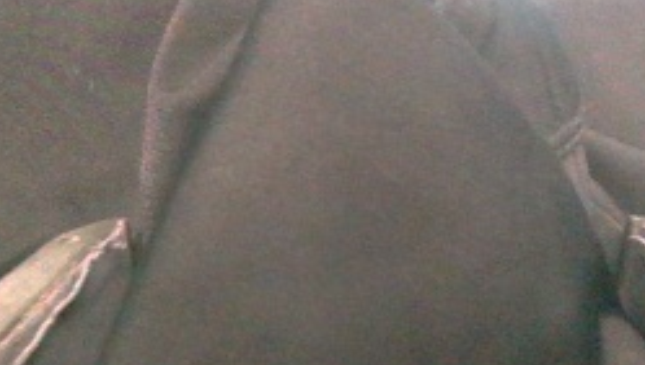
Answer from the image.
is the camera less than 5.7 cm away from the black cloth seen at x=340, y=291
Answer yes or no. No.
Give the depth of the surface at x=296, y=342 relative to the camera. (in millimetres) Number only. 93
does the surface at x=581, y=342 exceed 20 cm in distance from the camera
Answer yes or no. No.
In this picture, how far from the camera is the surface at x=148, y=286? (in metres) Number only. 0.094
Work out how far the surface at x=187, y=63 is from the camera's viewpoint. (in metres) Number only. 0.136
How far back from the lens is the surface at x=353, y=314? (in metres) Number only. 0.097
